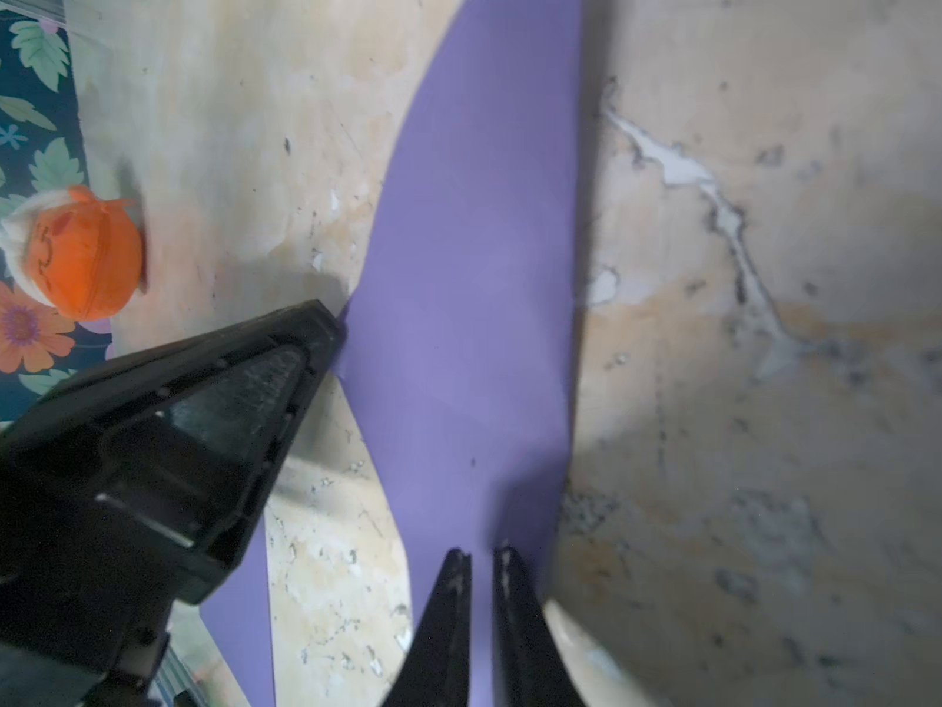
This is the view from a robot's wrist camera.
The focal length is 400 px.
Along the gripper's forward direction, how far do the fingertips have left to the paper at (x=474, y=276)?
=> Around 0.033 m to go.
